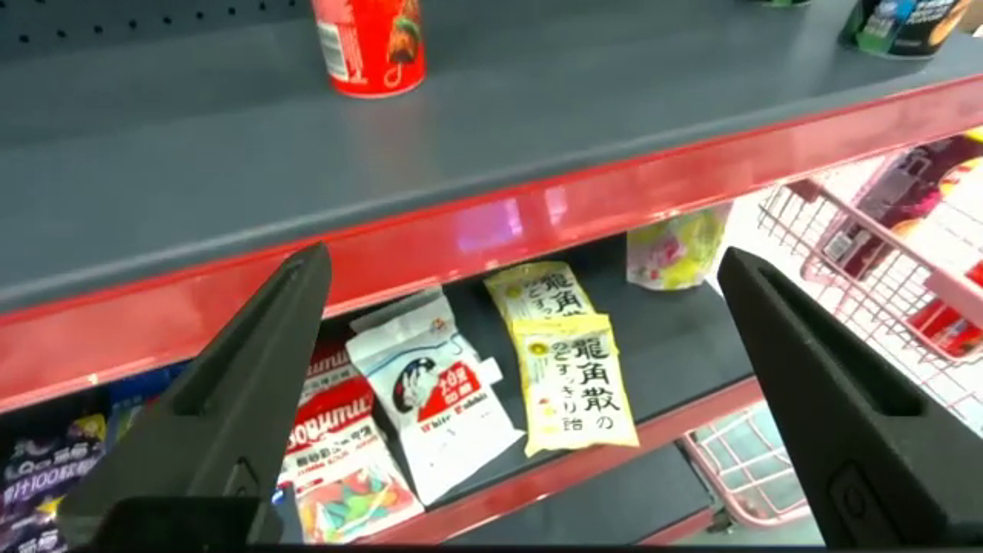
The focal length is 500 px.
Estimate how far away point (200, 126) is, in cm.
31.2
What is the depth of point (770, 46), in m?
0.380
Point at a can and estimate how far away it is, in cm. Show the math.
Position in the image: (370, 36)
Opposite edges: (323, 49), (423, 49)
Size in pixels = 423 - 323 = 100 px
Physical size: about 6.4 cm
Distance = focal length * physical size / size in pixels = 500 * 6.4 / 100 = 32.0 cm
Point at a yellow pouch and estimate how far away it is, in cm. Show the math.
Position in the image: (578, 412)
Opposite edges: (522, 389), (621, 378)
Size in pixels = sqrt((621 - 522)^2 + (389 - 378)^2) = 100 px
Physical size: about 12.5 cm
Distance = focal length * physical size / size in pixels = 500 * 12.5 / 100 = 62.5 cm
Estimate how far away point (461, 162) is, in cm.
27.2
